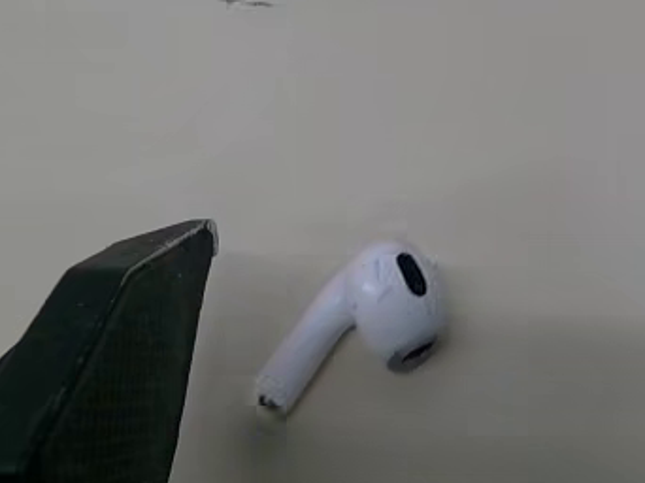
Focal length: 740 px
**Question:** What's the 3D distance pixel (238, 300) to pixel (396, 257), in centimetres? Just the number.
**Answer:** 2.4

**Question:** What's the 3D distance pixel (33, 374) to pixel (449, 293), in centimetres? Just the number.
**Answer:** 6.0

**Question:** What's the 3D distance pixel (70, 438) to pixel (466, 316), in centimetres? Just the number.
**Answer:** 5.9

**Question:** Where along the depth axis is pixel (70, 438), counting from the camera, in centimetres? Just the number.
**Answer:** 6.5

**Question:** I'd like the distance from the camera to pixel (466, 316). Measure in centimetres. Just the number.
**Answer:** 10.7

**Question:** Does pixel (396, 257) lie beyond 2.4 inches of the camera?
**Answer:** yep

